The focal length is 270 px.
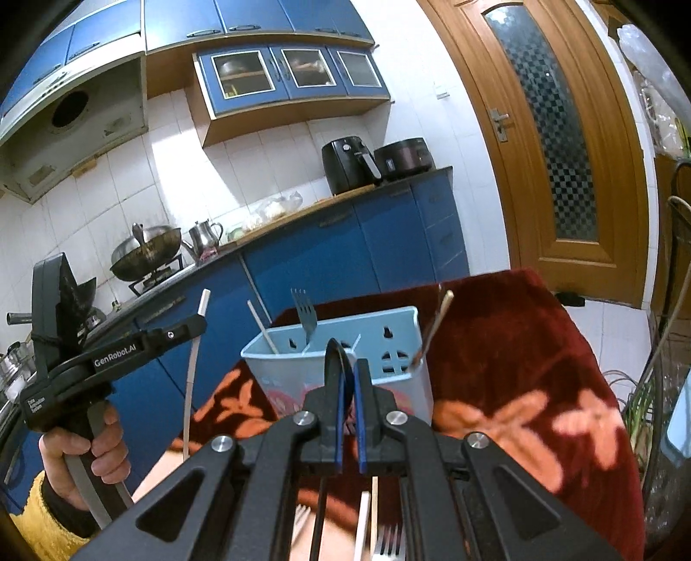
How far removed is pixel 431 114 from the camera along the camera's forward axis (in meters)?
1.183

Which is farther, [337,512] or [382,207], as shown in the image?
[382,207]

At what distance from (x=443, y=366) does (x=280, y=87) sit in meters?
1.254

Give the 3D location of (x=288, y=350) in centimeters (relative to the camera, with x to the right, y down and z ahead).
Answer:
(-7.2, 6.4, 32.3)

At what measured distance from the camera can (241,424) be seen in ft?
1.047

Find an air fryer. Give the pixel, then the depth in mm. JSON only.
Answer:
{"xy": [350, 164], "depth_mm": 1149}

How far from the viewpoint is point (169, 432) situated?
63.8cm

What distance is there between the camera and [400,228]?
1138 mm

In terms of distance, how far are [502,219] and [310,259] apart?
1091mm

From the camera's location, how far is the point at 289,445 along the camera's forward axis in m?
0.063

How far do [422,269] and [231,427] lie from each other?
3.739 feet

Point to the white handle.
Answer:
(189, 380)

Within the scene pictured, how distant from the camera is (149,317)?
23.28 inches

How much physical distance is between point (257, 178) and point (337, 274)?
0.714 meters

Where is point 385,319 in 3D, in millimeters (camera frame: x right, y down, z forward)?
(39, 20, 262)

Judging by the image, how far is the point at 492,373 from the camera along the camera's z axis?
0.258 meters

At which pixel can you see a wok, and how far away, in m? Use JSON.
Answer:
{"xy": [145, 255], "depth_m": 0.656}

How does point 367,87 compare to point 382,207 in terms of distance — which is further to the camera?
point 367,87

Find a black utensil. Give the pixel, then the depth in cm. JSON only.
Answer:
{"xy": [337, 358], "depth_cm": 11.4}

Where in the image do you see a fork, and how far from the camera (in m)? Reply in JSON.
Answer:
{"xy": [305, 315], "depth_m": 0.288}

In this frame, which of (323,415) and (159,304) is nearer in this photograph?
(323,415)

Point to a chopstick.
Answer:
[261, 325]

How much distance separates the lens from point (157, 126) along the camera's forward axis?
0.827 m
